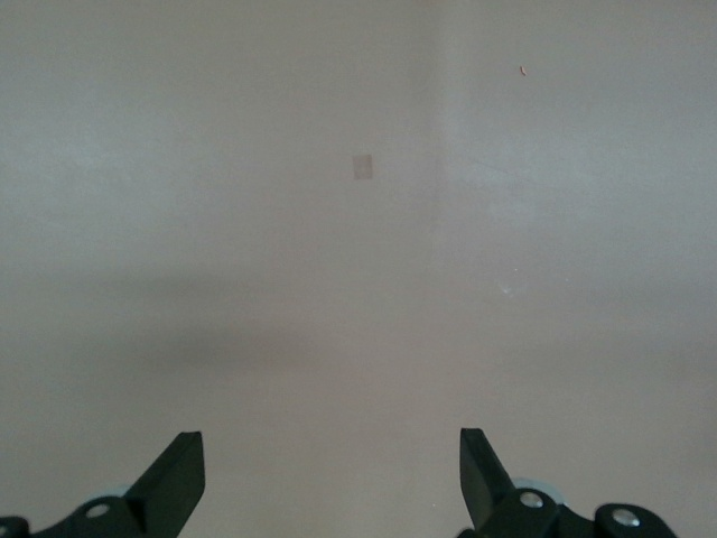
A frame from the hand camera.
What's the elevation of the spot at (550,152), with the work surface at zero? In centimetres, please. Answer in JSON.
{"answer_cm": 0.0}
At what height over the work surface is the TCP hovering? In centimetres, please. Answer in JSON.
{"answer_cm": 40.5}
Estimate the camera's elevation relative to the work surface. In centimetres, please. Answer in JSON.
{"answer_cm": 55.9}
